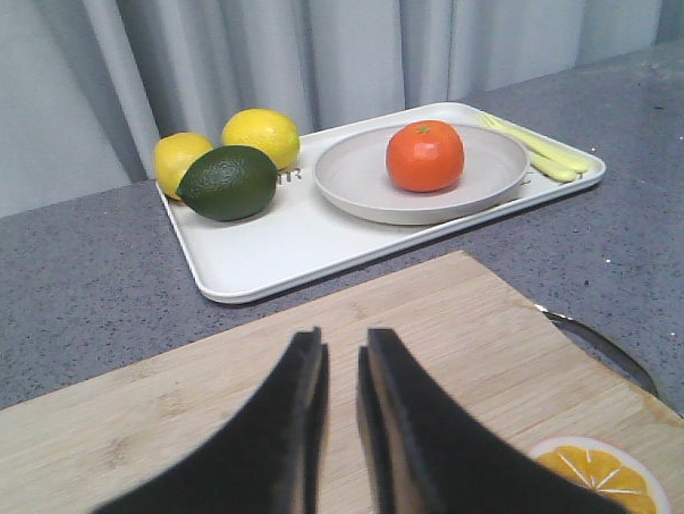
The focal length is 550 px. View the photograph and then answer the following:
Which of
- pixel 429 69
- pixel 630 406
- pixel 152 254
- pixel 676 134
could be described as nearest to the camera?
pixel 630 406

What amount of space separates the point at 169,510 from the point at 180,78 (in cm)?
60.1

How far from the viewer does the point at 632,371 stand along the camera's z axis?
0.31m

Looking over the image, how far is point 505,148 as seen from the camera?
21.13 inches

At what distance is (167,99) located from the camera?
0.61 m

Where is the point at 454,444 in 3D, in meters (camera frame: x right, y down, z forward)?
(0.015, 0.025, 0.075)

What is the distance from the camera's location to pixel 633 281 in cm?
37.6

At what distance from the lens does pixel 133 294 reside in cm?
42.3

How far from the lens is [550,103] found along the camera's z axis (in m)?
0.69

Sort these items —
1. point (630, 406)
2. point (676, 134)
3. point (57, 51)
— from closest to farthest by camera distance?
1. point (630, 406)
2. point (57, 51)
3. point (676, 134)

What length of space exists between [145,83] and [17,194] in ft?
0.56

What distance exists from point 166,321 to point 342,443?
0.17 metres

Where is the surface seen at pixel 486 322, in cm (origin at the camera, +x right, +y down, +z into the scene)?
(8.6, 3.9, 33.5)

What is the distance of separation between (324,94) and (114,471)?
526 millimetres

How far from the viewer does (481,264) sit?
0.39 m

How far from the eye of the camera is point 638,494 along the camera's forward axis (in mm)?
234

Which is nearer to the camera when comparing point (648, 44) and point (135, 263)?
point (135, 263)

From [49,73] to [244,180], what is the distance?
0.743 ft

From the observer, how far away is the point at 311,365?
103 mm

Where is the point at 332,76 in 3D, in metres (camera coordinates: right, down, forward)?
(-0.011, -0.222, 0.677)

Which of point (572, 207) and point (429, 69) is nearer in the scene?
point (572, 207)

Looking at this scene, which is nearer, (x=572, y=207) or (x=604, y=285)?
(x=604, y=285)

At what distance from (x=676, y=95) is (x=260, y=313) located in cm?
58.8
